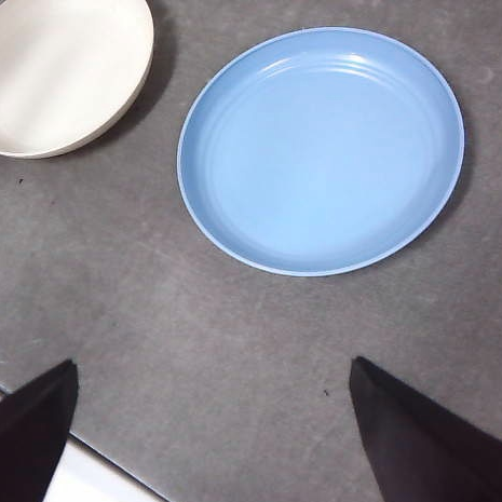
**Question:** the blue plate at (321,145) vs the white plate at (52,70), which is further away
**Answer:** The white plate

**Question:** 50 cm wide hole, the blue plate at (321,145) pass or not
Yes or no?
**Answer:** Yes

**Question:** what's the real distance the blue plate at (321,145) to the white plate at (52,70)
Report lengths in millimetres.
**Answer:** ~268 mm

